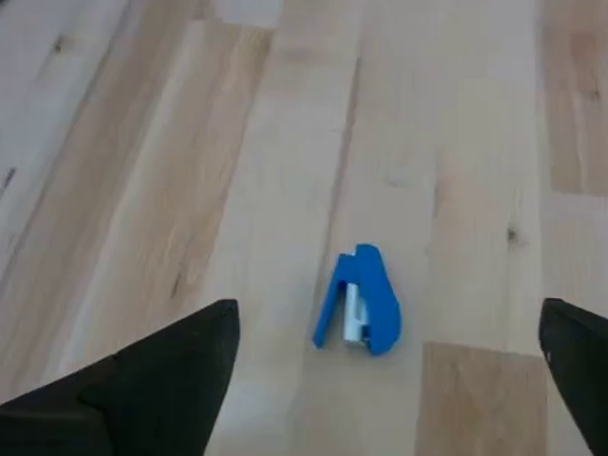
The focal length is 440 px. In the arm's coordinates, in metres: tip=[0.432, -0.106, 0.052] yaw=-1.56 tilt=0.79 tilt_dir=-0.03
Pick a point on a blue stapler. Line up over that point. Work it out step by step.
Blue stapler: pixel (372, 311)
Where the gripper would land: (378, 352)
Gap right in the image ≈ -0.002 m
Gap up in the image ≈ 0.014 m
Image right, in the arm's axes = (cos(yaw), sin(yaw)) = (cos(-1.56), sin(-1.56)) = (0.011, -1.000)
Image up, in the arm's axes = (-sin(yaw), cos(yaw)) = (1.000, 0.011)
Move = gap right × image right + gap up × image up = -0.002 × (0.011, -1.000) + 0.014 × (1.000, 0.011) = (0.014, 0.002) m
Target = tip + move = (0.432, -0.106) + (0.014, 0.002) = (0.446, -0.104) m
Distance to move = √(0.014² + 0.002²) = 0.014 m
Lined up already (within 0.02 m)? 0.014 < 0.02, so yes
